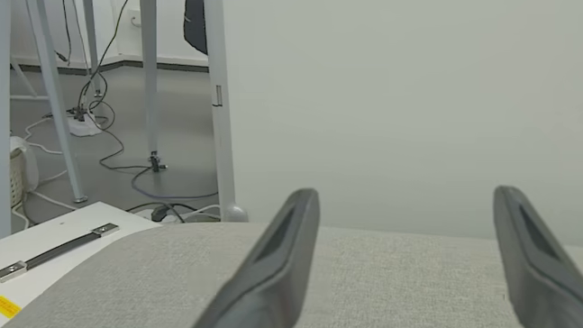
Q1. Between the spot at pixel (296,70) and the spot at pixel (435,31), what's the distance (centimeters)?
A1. 20.4 cm.

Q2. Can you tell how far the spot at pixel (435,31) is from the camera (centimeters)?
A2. 56.4 cm.

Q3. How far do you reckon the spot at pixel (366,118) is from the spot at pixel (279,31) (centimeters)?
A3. 17.0 cm.

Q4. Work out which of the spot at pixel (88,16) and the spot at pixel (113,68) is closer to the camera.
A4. The spot at pixel (88,16).

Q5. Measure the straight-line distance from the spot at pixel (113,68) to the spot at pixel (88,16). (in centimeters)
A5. 70.3 cm.

